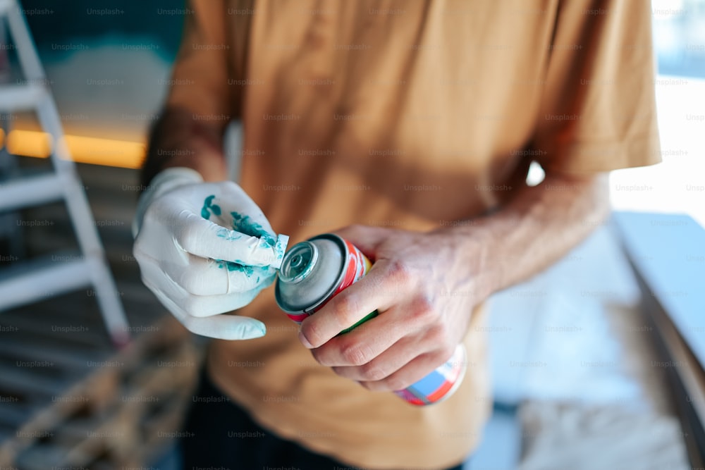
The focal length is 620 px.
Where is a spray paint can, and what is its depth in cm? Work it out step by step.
Position in the image: (327, 281)
Endpoints: (289, 250), (452, 392)
Size in pixels = √((452 − 289)² + (392 − 250)²) = 216 px
Actual size ≈ 15.2 cm
Distance from the camera = focal length × actual size / size in pixels = 620 × 15.2 / 216 = 43.6 cm
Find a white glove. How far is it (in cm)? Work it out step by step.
Position in the image: (204, 252)
Endpoints: (163, 170), (249, 337)
Size in pixels = √((249 − 163)² + (337 − 170)²) = 188 px
Actual size ≈ 13.8 cm
Distance from the camera = focal length × actual size / size in pixels = 620 × 13.8 / 188 = 45.5 cm
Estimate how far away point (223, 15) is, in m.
0.63
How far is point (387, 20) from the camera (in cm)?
54.7
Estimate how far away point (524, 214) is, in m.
0.56
